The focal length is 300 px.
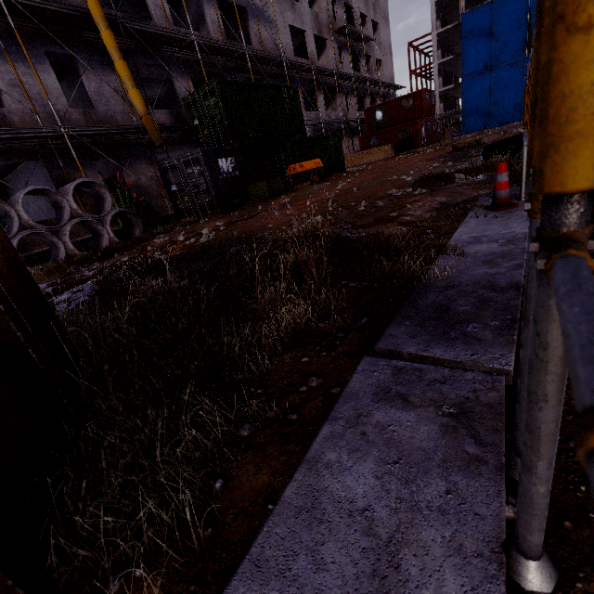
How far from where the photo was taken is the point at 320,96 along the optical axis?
28219 millimetres

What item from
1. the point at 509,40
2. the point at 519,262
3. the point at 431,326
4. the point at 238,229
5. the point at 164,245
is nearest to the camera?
the point at 431,326

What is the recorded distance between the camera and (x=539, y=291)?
0.44 metres

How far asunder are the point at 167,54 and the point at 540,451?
2163cm

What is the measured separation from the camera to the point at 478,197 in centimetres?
446

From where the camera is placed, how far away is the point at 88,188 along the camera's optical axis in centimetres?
991

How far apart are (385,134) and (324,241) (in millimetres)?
31592

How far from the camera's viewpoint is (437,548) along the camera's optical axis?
76cm

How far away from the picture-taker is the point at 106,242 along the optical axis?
9672 mm

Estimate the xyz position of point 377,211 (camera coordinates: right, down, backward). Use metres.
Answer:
(1.41, -1.51, -5.23)

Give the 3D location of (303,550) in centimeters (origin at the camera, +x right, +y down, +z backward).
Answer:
(2, 70, -82)

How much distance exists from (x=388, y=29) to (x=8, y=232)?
173 ft

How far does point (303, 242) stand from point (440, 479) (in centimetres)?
282

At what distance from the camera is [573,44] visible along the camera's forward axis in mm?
312

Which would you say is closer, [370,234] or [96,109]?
[370,234]

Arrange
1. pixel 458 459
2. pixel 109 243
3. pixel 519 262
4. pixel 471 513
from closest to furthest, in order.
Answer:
pixel 471 513 < pixel 458 459 < pixel 519 262 < pixel 109 243

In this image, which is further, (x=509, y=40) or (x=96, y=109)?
(x=509, y=40)

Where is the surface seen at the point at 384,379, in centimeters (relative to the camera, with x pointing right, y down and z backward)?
(40, 37, -136)

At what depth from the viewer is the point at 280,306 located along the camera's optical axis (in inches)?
87.5

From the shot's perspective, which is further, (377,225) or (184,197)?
(184,197)

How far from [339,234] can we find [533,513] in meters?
3.44

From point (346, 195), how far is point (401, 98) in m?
27.7

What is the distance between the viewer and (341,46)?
3116cm
